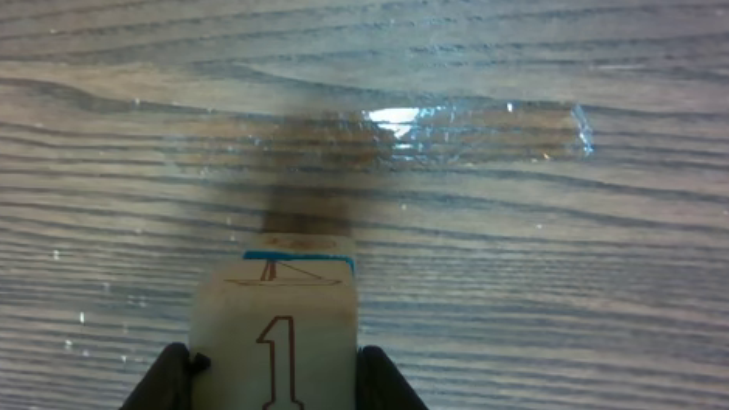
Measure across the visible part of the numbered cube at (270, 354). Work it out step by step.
Real size ~ 2.6 cm
Edge pixels: (205, 354), (354, 354)
Size in pixels = 354 - 205 = 149 px
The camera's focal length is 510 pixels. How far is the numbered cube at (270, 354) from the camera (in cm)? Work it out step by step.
Depth = focal length * real size / size in pixels = 510 * 2.6 / 149 = 8.9 cm
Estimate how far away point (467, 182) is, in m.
0.15
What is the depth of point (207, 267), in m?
0.16
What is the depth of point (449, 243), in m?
0.15
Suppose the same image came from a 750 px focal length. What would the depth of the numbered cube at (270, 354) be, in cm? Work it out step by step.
Depth = focal length * real size / size in pixels = 750 * 2.6 / 149 = 13.1 cm
